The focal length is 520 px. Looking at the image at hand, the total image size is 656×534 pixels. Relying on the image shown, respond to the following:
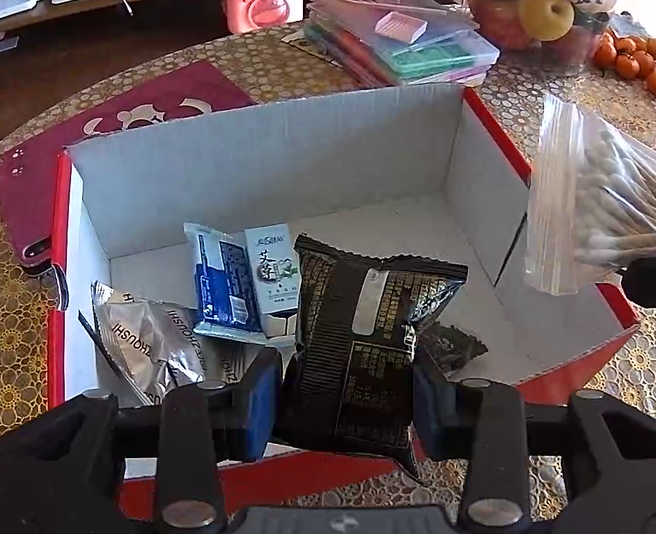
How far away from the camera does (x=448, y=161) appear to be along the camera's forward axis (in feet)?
1.308

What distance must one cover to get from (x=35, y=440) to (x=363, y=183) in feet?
1.119

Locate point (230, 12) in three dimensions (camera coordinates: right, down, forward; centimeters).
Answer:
(-28.8, -73.6, 137.3)

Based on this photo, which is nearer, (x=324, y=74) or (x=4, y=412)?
(x=4, y=412)

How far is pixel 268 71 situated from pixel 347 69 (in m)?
0.086

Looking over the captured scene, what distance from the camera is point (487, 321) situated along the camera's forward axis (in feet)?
1.161

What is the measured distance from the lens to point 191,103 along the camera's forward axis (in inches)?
18.18

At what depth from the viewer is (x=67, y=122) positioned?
44.8 centimetres

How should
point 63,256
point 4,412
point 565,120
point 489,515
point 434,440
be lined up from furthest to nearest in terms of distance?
point 4,412, point 63,256, point 565,120, point 434,440, point 489,515

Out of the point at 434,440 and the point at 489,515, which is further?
the point at 434,440

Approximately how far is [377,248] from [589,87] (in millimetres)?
394

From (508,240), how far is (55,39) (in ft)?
5.770

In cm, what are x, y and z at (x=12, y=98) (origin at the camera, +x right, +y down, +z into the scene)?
(-96.9, -49.6, 132.4)

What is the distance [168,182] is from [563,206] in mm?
259

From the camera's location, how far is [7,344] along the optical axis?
325 millimetres

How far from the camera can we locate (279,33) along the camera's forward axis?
1.936ft

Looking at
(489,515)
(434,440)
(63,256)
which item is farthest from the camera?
(63,256)

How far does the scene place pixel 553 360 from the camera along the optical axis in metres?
0.312

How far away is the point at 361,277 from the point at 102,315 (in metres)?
0.197

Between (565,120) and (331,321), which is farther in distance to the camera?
(565,120)

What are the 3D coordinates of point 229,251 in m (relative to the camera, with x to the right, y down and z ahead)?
(-0.068, -0.010, 0.356)

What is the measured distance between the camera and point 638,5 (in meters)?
1.436

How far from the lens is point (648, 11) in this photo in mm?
1453
